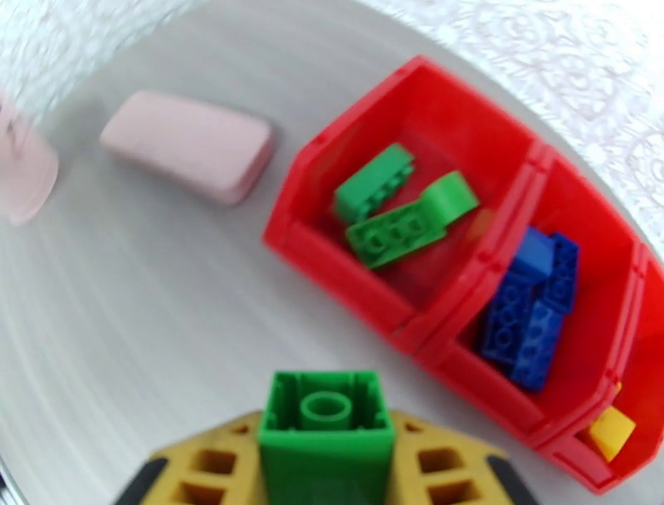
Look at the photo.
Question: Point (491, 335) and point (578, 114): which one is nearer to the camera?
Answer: point (491, 335)

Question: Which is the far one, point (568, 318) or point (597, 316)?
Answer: point (568, 318)

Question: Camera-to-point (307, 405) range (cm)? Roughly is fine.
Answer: 9

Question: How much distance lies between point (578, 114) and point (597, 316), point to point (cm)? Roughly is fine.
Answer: 25

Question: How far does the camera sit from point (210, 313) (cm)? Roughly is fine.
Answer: 23

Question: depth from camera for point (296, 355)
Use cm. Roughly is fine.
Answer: 23

